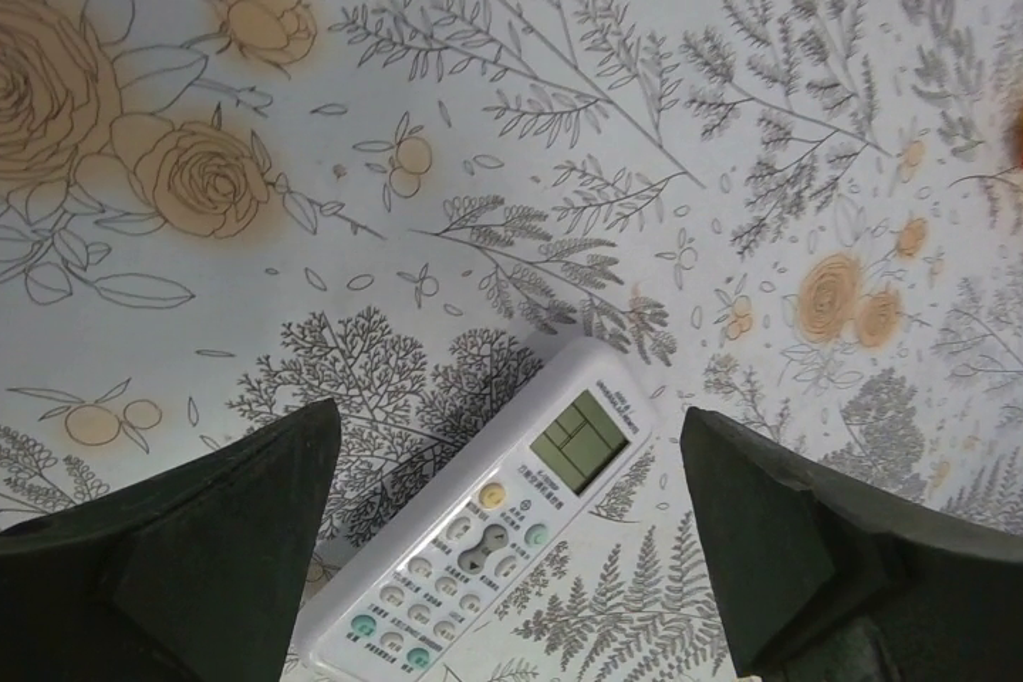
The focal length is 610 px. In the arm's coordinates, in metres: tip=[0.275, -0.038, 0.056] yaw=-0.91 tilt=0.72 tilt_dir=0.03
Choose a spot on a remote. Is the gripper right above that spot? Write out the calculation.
Remote: pixel (496, 540)
Going straight down, the gripper lands at: (441, 367)
Gap right in the image ≈ 0.008 m
Gap up in the image ≈ -0.050 m
Image right, in the arm's axes = (cos(yaw), sin(yaw)) = (cos(-0.91), sin(-0.91)) = (0.614, -0.790)
Image up, in the arm's axes = (-sin(yaw), cos(yaw)) = (0.790, 0.614)
Move = gap right × image right + gap up × image up = 0.008 × (0.614, -0.790) + (-0.050) × (0.790, 0.614) = (-0.035, -0.037) m
Goal = tip + move = (0.275, -0.038) + (-0.035, -0.037) = (0.240, -0.075) m
Distance to move = √((-0.035)² + (-0.037)²) = 0.051 m
Lined up (within 0.02 m)? 0.051 ≥ 0.02, so no
